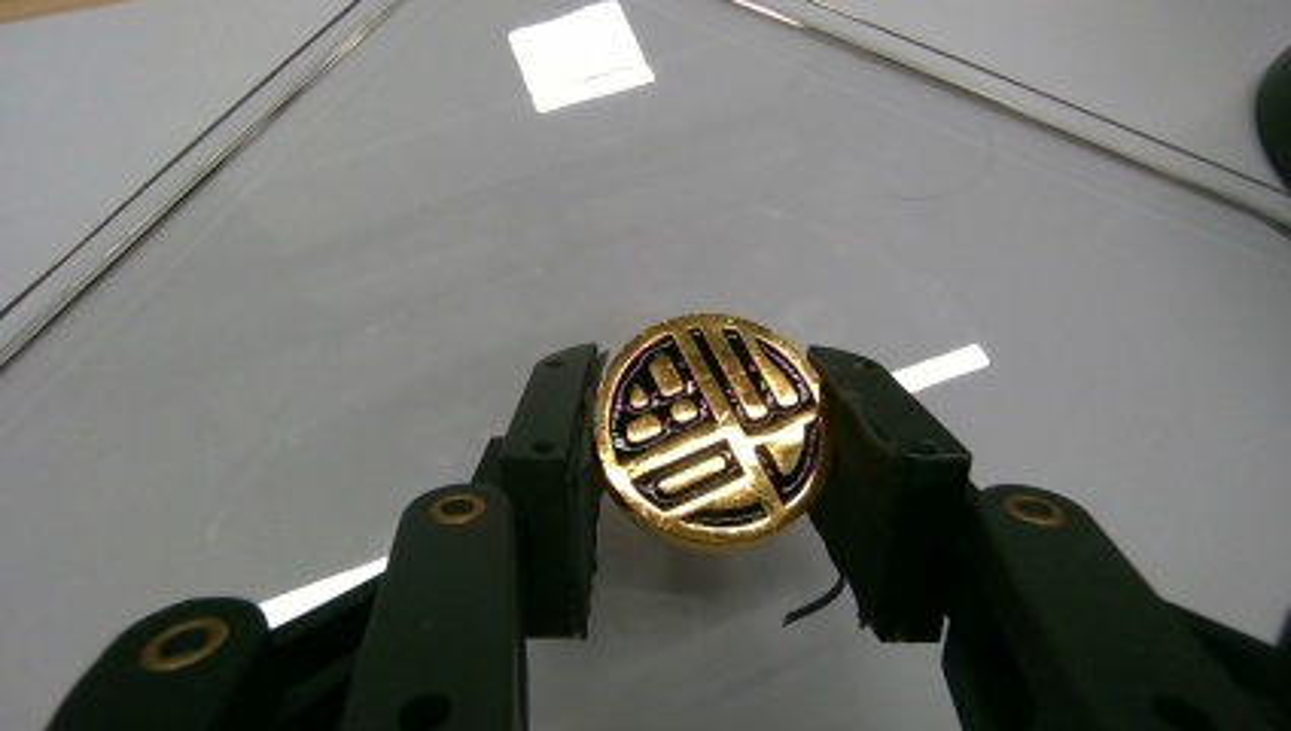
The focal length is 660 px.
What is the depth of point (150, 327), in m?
0.13
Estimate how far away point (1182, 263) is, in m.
0.15
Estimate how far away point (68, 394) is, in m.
0.13
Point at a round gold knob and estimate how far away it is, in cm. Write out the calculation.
Pixel: (707, 427)
Edges: (595, 429), (826, 429)
Size in pixels = 826 - 595 = 231 px
Actual size ≈ 2.8 cm
Depth = focal length × actual size / size in pixels = 660 × 2.8 / 231 = 8.0 cm
